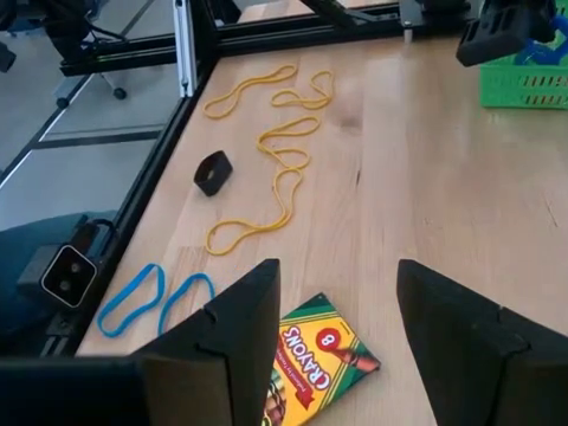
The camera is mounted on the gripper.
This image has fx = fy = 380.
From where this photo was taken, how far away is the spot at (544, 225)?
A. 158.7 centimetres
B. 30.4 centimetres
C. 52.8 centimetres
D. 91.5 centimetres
B
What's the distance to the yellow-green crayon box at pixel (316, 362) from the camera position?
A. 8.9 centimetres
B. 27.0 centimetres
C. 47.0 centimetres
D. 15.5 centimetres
B
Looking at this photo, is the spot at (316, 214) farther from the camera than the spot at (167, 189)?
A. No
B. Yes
A
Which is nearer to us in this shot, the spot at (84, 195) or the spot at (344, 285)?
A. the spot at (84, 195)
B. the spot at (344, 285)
B
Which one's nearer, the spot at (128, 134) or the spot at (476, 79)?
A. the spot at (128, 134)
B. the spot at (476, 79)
B
